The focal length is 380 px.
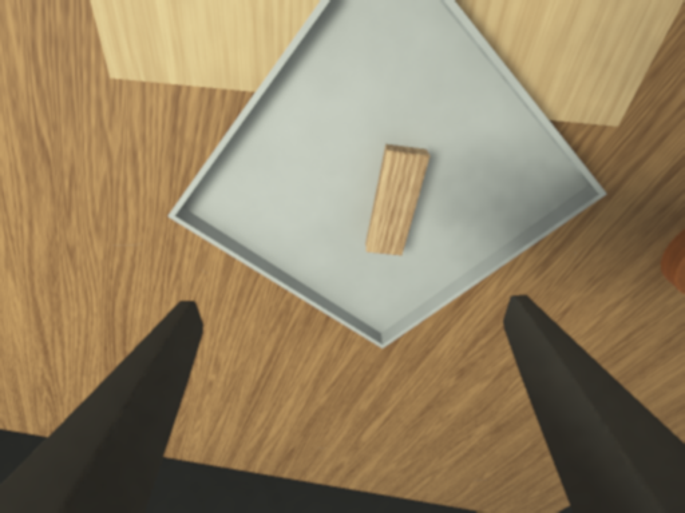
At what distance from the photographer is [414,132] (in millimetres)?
273

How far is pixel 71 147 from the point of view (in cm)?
28.5

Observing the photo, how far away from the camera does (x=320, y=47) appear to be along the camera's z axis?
0.790 feet

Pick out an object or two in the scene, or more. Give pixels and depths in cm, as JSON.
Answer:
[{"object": "block", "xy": [396, 198], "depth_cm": 28.8}, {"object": "tray", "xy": [333, 152], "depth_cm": 28.2}]

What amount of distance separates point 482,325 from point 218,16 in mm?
357

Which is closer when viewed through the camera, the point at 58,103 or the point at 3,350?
the point at 58,103

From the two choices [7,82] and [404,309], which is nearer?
[7,82]

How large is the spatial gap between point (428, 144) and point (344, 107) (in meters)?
0.068

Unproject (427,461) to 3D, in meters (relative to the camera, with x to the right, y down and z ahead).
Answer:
(0.131, 0.316, 0.583)

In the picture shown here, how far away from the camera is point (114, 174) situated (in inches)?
11.73

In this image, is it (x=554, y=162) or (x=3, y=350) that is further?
(x=3, y=350)

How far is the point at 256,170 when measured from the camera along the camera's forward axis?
0.291 metres

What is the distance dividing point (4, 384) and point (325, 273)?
436 millimetres

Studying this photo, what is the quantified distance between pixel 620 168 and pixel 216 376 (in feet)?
1.486

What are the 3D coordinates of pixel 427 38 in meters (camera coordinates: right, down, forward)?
(0.053, -0.137, 0.238)

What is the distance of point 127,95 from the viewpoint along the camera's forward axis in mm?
263

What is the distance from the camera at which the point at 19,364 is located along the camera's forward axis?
0.439 metres

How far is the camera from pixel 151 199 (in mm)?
311
